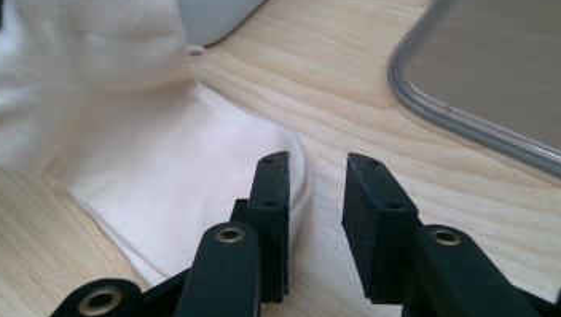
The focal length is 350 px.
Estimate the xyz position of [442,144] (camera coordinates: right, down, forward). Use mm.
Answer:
(77, -7, 163)

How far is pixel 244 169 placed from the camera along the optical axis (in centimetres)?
12.6

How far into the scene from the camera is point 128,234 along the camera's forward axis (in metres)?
0.132

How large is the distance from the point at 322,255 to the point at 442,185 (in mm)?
62

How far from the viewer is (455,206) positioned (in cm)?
14.4

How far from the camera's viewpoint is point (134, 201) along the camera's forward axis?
4.78 inches

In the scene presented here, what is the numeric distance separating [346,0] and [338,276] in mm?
189

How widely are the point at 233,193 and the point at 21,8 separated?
8.7 cm

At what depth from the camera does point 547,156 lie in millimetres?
153

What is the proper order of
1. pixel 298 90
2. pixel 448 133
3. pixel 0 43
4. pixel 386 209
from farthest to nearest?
pixel 298 90 > pixel 448 133 > pixel 0 43 > pixel 386 209

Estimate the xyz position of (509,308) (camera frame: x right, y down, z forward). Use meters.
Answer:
(0.034, 0.022, 0.049)

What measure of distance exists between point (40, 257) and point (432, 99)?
0.195 m

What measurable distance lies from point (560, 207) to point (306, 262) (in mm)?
108

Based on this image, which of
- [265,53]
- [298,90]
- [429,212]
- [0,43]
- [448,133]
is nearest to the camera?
[0,43]

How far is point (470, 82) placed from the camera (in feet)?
0.600

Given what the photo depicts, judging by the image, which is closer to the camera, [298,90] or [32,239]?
[32,239]

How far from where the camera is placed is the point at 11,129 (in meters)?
0.126

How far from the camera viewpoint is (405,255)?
0.238 feet

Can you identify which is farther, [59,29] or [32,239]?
[32,239]

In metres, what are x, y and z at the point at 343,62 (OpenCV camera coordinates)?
(0.037, -0.055, 0.202)

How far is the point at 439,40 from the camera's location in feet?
0.670

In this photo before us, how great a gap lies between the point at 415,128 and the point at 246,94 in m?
0.090

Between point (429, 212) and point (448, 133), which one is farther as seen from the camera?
point (448, 133)
